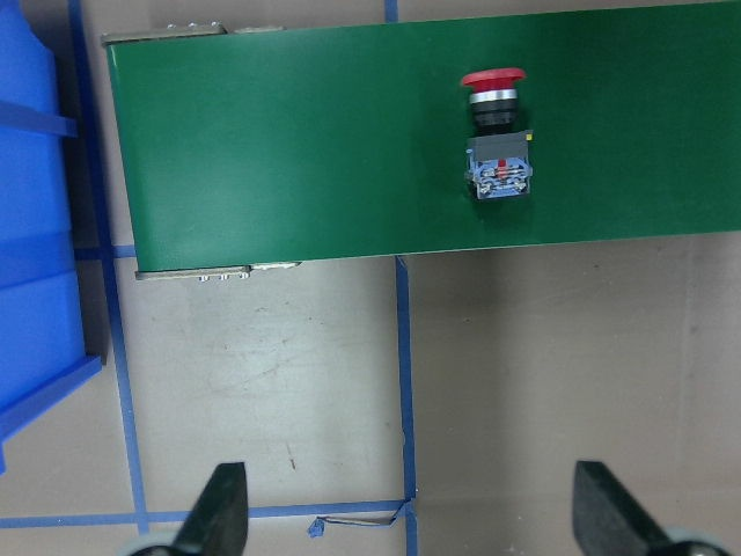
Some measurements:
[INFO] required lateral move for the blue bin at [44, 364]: Left.
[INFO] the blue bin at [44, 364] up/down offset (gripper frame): 2.6 cm down.
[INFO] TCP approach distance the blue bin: 21.9 cm.
